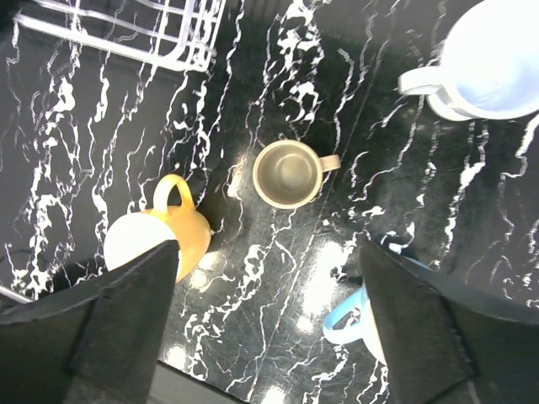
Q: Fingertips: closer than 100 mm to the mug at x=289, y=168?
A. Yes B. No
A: B
